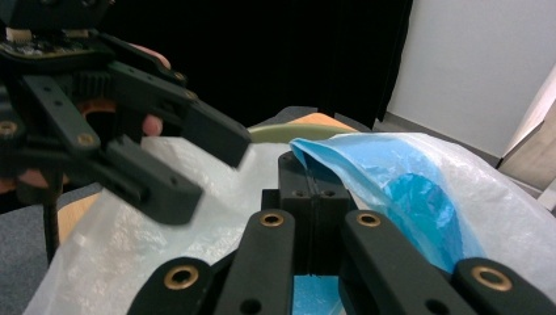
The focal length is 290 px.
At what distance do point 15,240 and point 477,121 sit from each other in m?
2.33

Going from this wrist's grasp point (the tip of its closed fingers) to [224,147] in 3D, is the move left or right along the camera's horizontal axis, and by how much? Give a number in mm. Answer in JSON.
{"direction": "left", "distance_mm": 38}

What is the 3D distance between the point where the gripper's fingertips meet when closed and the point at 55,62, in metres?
0.12

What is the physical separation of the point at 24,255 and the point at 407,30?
2.21 meters

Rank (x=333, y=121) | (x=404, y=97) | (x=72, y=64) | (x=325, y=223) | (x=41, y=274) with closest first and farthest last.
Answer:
1. (x=325, y=223)
2. (x=72, y=64)
3. (x=333, y=121)
4. (x=41, y=274)
5. (x=404, y=97)

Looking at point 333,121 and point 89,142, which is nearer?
point 89,142

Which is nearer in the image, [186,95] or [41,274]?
[186,95]

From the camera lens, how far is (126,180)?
0.11 metres

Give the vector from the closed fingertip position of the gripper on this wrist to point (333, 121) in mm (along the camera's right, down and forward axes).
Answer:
(133, -96, 603)

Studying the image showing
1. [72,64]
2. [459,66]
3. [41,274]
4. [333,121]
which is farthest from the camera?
[459,66]

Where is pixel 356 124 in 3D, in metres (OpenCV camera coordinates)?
(0.529, -0.222, 1.917)

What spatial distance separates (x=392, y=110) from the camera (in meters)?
2.02

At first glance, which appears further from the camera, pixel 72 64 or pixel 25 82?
pixel 72 64

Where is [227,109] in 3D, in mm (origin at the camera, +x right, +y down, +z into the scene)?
(-265, -252, 1519)

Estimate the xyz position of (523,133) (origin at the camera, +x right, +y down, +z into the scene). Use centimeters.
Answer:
(146.3, -14.1, 167.9)

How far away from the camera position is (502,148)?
157.1 centimetres

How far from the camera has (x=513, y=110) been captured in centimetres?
147.4

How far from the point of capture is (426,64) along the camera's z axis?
5.680 feet

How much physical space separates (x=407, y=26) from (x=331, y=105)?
0.65 meters

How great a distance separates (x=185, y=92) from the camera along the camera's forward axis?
162 mm

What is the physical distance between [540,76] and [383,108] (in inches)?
32.81

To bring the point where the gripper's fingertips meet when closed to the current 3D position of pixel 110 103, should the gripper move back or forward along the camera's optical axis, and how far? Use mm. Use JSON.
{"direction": "forward", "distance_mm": 55}

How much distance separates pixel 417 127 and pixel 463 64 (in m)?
0.47

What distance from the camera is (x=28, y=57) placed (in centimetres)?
11.9

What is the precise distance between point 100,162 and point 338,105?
5.644ft

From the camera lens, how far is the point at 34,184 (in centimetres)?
16.7

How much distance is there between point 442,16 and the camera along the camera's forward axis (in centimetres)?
157.6
